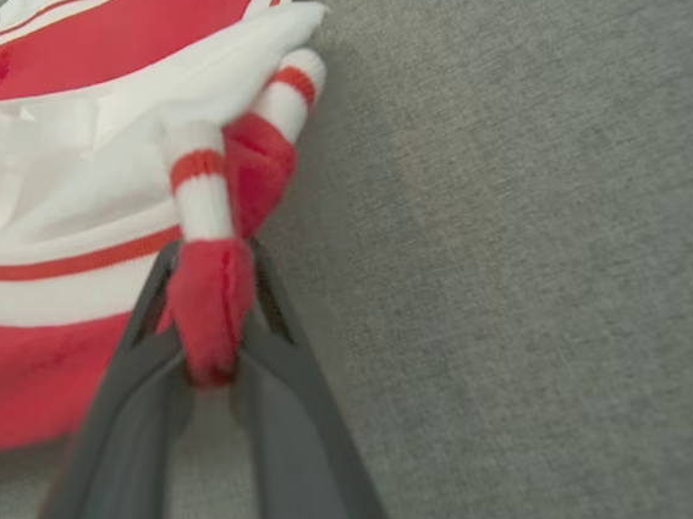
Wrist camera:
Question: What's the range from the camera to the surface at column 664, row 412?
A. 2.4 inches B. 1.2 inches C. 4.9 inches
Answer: C. 4.9 inches

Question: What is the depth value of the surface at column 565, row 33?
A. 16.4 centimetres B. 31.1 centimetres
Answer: A. 16.4 centimetres

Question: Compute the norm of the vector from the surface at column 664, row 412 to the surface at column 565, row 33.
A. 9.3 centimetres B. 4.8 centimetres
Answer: A. 9.3 centimetres

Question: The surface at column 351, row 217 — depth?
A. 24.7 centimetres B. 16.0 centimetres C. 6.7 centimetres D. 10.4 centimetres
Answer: B. 16.0 centimetres

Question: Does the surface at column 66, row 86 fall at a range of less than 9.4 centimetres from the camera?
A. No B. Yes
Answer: A. No

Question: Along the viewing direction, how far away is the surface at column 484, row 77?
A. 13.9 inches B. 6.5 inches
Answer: B. 6.5 inches

